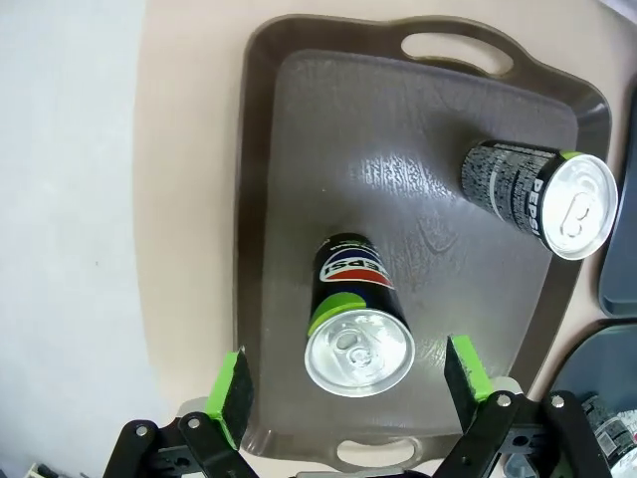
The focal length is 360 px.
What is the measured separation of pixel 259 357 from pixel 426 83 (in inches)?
10.30

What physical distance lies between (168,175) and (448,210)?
0.214 m

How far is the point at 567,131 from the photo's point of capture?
238 millimetres

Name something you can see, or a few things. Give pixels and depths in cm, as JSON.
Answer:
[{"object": "brown tray", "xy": [300, 149], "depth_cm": 24.8}]

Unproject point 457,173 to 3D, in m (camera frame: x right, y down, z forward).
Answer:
(0.104, -0.052, 0.253)

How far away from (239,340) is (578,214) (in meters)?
0.254

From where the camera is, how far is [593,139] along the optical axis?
0.761 ft

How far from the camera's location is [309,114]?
240 millimetres

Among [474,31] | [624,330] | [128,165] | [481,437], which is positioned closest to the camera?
[481,437]

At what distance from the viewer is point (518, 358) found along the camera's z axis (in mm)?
311

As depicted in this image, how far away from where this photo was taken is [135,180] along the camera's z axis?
256 mm

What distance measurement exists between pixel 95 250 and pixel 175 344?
0.116 m

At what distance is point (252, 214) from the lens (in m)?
0.252

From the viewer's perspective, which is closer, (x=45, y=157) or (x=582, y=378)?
(x=45, y=157)

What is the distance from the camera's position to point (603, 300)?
0.951 feet

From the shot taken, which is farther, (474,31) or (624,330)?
(624,330)

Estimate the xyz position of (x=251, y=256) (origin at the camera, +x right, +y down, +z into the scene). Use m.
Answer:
(-0.049, 0.009, 0.263)

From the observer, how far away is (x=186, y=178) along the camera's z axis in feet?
0.841
